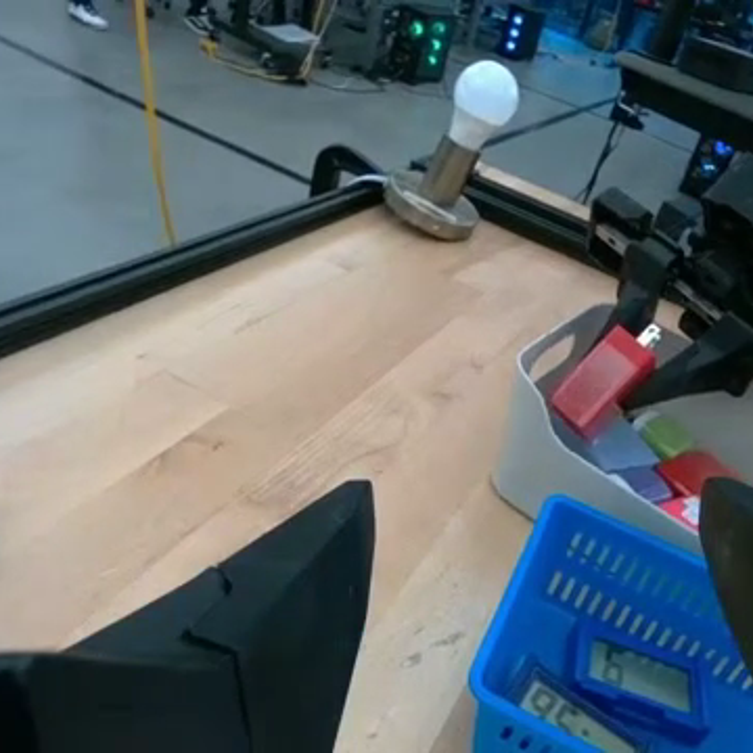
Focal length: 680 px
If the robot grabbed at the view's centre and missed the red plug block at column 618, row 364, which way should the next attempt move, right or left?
right
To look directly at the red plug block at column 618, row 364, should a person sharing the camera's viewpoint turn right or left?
right
